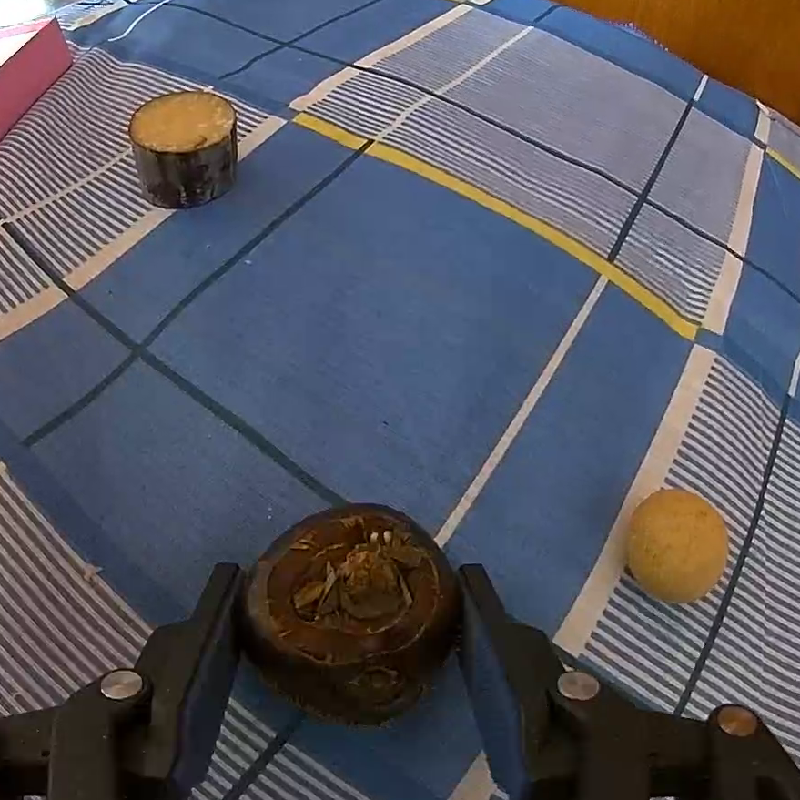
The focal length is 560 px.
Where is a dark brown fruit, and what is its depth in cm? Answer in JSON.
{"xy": [351, 604], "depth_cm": 9.9}
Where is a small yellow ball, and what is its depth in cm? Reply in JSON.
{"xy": [675, 531], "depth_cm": 11.0}
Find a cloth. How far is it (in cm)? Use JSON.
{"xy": [513, 276], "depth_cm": 15.9}
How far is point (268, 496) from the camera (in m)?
0.13
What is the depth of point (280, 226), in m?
0.17
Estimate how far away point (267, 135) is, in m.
0.19
